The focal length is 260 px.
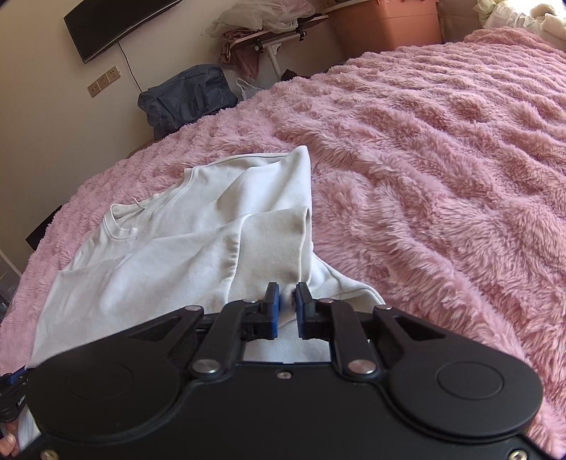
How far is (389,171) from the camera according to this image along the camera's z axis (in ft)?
0.76

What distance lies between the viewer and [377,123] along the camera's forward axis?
12.35 inches

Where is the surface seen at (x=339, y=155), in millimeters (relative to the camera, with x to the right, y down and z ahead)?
(63, -85, 292)

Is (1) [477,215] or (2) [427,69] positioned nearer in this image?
(1) [477,215]

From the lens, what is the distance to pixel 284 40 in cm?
114.0

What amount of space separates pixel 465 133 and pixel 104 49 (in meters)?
1.79

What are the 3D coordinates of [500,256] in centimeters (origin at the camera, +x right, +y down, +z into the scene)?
(15.0, 1.9, 13.7)

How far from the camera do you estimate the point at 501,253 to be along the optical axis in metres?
0.14

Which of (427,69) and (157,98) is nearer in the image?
(427,69)

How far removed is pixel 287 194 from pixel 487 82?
1.375 ft

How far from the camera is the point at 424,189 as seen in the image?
19.5cm

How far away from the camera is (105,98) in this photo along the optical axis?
1253 millimetres

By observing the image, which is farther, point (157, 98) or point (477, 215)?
point (157, 98)

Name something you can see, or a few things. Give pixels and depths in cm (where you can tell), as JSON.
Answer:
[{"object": "dark blue bag", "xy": [187, 98], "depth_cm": 122.4}, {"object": "blanket", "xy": [442, 158], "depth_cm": 22.3}, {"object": "orange storage bin", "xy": [386, 25], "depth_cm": 81.3}, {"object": "folded sleeve cuff", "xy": [278, 241]}, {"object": "TV", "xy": [113, 25]}, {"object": "sweatshirt", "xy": [170, 262]}]

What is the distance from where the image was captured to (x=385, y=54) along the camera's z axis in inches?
26.06

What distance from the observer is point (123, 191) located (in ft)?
1.62

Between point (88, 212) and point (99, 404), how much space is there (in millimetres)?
643

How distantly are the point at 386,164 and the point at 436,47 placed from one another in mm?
718
